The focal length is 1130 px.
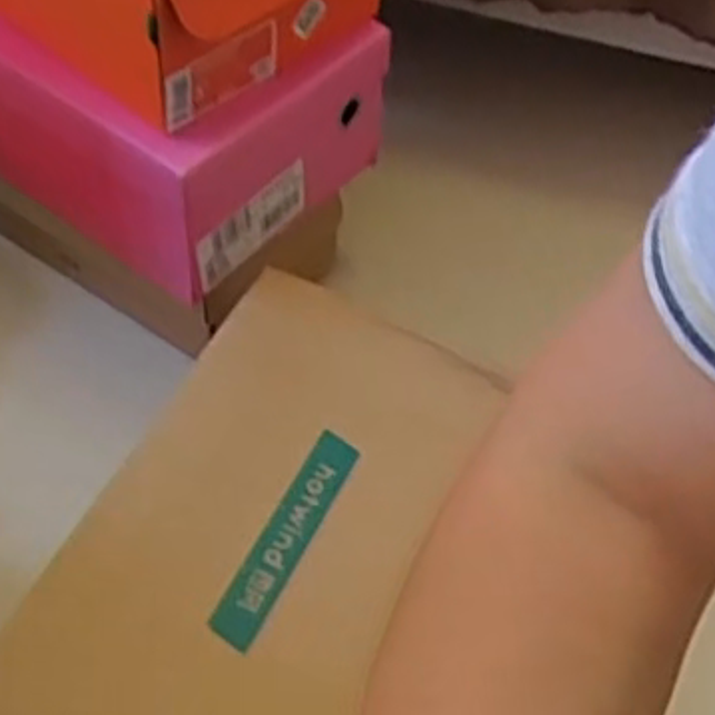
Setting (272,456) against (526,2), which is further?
(526,2)

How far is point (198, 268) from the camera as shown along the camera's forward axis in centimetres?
69.9

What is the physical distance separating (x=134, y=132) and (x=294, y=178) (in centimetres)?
13.3

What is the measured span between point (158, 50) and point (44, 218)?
9.59 inches

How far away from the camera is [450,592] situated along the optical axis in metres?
0.298

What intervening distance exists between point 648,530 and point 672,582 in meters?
0.019

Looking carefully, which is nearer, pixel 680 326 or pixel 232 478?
pixel 680 326

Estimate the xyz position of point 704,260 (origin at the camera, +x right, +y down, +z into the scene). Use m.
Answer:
(0.081, -0.023, 0.266)

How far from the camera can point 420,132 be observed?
0.973m

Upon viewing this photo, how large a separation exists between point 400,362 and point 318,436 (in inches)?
2.74

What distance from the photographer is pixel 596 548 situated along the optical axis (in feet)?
0.966

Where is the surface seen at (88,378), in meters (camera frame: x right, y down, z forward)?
(-0.197, 0.015, 0.825)

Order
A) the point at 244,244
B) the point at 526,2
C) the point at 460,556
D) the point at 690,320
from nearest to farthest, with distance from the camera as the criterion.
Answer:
1. the point at 690,320
2. the point at 460,556
3. the point at 244,244
4. the point at 526,2

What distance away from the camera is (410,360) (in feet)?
2.250

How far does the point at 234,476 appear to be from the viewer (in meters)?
0.644

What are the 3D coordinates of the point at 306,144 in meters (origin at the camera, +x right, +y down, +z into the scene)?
(-0.034, -0.140, 0.742)

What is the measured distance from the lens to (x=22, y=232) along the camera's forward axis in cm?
85.3

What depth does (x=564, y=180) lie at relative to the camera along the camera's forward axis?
1019 mm

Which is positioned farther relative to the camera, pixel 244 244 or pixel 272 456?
pixel 244 244

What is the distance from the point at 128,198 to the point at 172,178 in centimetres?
4.3

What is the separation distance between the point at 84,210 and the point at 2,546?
8.95 inches

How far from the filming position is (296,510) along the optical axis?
2.058 feet

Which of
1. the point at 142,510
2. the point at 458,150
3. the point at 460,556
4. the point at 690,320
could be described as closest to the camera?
the point at 690,320
